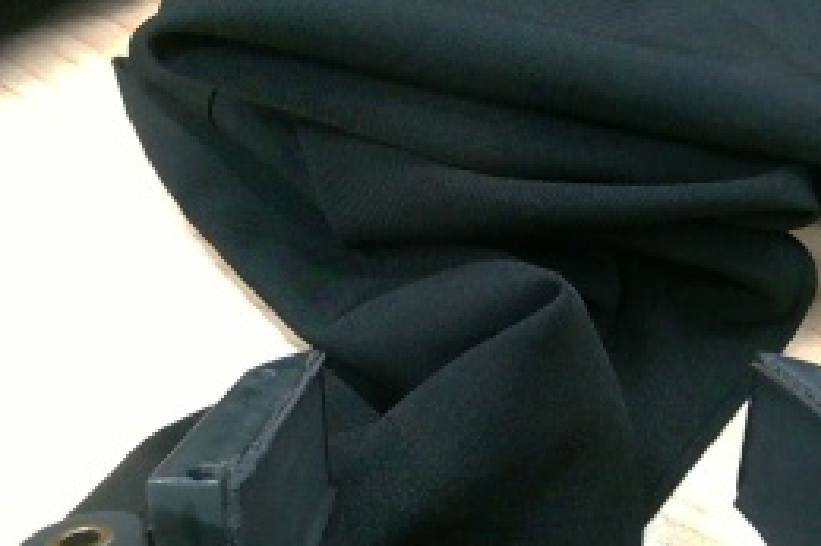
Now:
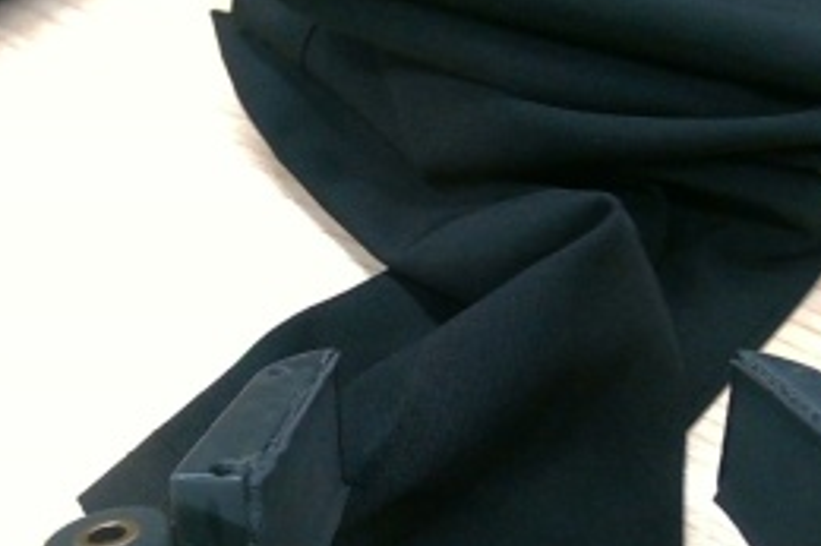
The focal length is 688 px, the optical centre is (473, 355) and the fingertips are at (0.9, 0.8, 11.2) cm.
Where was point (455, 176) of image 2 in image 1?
[384, 242]
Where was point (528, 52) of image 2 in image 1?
[453, 112]
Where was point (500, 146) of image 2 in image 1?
[429, 212]
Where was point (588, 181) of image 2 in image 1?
[529, 246]
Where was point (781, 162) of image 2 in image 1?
[740, 225]
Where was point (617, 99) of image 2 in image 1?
[555, 161]
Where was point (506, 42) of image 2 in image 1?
[427, 102]
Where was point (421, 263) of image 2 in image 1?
[350, 340]
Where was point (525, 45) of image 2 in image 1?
[449, 105]
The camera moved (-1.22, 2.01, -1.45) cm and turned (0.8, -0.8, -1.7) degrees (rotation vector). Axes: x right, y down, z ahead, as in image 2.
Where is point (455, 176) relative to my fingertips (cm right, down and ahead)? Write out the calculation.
In image 1: (384, 242)
Lens distortion: small
Without the rotation = (384, 242) rotated by (-0.8, 0.8, 1.7) degrees = (397, 250)
Shift in y = 250 - 176 = 74 px
Pixels from centre = 250 - 355 = -105 px
Depth = (focal length * move down - pixels from centre * move ahead) / shift = (688 * 2.01 - (-105) * (-1.45)) / 74 = (1382.88 - 152.25) / 74 = 1230.63 / 74 = 16.6 cm
Right of the camera = (x - centre x) * depth / focal length = (455 - 473) * 16.6 / 688 = -0.4 cm
Down from the camera = (y - centre y) * depth / focal length = (176 - 355) * 16.6 / 688 = -4.3 cm
From the fingertips = (right, down, depth) - fingertips = (-0.4, -4.3, 16.6) - (0.9, 0.8, 11.2) = (-1.3, -5.1, 5.4) cm
If I closed now, would that point be between the fingertips? no
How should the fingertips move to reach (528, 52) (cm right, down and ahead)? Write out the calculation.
In image 1: (453, 112)
Lens distortion: small
Without the rotation = (453, 112) rotated by (-0.8, 0.8, 1.7) degrees = (470, 122)
Shift in y = 122 - 52 = 70 px
Pixels from centre = 122 - 355 = -233 px
Depth = (focal length * move down - pixels from centre * move ahead) / shift = (688 * 2.01 - (-233) * (-1.45)) / 70 = (1382.88 - 337.85) / 70 = 1045.03 / 70 = 14.9 cm
Right of the camera = (x - centre x) * depth / focal length = (528 - 473) * 14.9 / 688 = 1.2 cm
Down from the camera = (y - centre y) * depth / focal length = (52 - 355) * 14.9 / 688 = -6.6 cm
From the fingertips = (right, down, depth) - fingertips = (1.2, -6.6, 14.9) - (0.9, 0.8, 11.2) = (0.3, -7.4, 3.7) cm
If I closed now, would that point be between the fingertips? no
